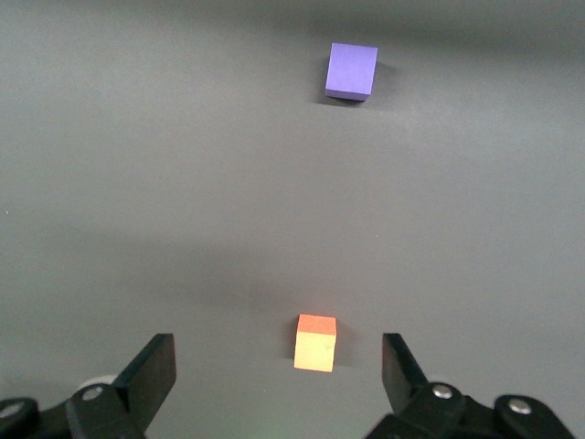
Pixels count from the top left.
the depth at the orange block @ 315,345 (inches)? 21.6
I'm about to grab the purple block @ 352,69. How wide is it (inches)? 2.5
